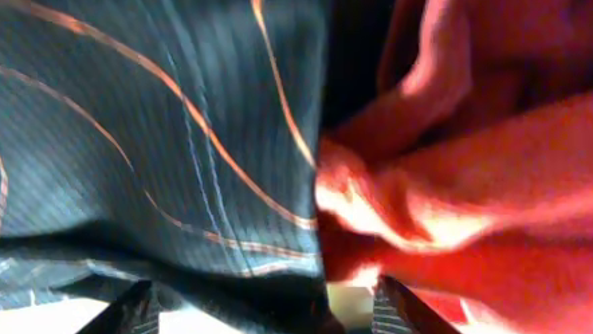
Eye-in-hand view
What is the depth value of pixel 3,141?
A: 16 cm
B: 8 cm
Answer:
B
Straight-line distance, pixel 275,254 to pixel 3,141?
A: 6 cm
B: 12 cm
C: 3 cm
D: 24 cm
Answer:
A
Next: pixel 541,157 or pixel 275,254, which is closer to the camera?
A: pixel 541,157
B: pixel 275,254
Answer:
A
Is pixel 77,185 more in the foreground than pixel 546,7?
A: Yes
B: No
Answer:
B
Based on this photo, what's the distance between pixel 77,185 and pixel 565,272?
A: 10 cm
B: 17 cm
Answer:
A
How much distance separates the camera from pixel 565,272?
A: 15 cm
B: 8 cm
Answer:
B
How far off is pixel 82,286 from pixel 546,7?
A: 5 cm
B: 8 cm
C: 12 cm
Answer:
C
